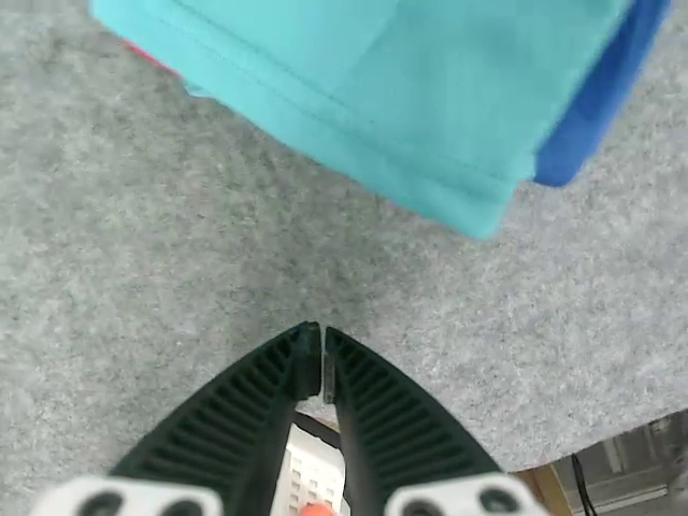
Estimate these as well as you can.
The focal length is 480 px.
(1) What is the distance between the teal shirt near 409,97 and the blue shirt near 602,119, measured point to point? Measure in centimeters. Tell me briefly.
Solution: I get 6.5 cm.
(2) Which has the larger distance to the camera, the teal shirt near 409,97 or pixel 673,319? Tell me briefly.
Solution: Pixel 673,319 is farther.
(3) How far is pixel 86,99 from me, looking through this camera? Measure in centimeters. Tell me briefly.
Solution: Depth: 19.7 cm.
